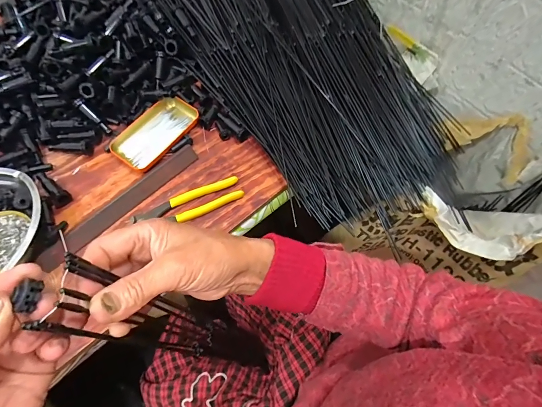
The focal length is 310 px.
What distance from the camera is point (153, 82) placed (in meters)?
0.559

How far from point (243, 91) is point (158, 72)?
16.4 centimetres

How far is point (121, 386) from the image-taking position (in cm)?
101.2

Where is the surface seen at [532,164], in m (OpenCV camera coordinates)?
(0.512, -0.076, 0.611)

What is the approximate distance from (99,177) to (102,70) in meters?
0.183

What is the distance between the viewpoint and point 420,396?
210 millimetres

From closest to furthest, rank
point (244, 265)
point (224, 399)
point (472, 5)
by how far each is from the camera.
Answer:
point (244, 265)
point (224, 399)
point (472, 5)

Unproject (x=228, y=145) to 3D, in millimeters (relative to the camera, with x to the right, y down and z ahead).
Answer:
(-72, -99, 529)

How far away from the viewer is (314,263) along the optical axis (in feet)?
0.955

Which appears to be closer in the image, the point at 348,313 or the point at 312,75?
the point at 348,313

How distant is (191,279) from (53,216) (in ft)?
1.178

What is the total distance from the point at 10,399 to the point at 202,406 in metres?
0.361

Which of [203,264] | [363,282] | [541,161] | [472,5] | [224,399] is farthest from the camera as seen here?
[541,161]

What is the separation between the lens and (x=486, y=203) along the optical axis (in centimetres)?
77.0

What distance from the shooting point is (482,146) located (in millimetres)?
670

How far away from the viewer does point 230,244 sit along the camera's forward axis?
0.822 feet

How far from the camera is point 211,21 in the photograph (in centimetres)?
57.4

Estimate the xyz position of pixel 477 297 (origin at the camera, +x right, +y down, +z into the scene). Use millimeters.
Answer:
(187, 85, 282)

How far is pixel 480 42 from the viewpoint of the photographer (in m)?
0.562

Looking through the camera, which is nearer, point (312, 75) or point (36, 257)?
point (36, 257)

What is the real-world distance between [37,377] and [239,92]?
0.458 meters

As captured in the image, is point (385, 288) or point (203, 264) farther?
point (385, 288)

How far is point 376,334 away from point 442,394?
122 mm
